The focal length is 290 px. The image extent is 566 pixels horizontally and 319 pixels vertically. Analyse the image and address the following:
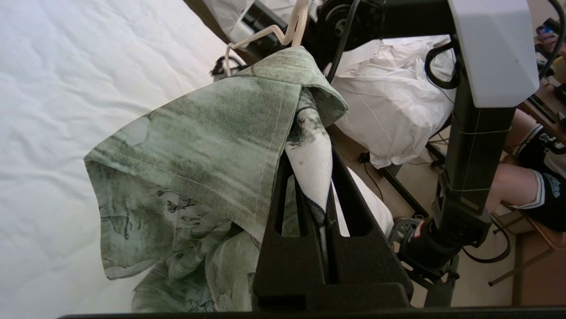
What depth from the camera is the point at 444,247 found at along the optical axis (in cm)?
54.7

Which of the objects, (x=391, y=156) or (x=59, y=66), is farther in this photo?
(x=391, y=156)

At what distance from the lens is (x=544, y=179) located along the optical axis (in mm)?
1105

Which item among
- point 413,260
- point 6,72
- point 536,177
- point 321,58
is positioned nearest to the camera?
point 321,58

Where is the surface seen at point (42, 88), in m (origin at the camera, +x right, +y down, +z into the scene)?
(-0.412, -0.129, 0.483)

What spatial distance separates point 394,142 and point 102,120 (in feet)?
3.36

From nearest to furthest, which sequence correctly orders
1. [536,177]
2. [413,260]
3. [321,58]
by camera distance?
[321,58]
[413,260]
[536,177]

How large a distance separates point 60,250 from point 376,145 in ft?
3.64

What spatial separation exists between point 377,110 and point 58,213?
1.04 meters

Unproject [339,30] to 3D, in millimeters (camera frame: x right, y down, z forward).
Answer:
(69, -166, 356)

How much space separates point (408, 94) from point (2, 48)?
3.756ft

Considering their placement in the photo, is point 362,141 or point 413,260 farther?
point 362,141

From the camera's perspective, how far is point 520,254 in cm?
176.0

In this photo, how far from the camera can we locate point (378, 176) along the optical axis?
166.4 cm

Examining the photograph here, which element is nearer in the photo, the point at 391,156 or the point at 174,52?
the point at 174,52

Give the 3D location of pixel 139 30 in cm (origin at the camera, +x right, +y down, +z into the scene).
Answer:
(-31.1, -28.9, 61.3)

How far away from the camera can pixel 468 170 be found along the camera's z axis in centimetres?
41.8

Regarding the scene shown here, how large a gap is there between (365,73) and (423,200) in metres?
1.06

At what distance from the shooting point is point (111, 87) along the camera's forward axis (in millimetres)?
532

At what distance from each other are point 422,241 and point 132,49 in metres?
0.71

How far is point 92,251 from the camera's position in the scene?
0.42 meters

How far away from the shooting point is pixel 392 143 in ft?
3.86

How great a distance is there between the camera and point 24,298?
366mm
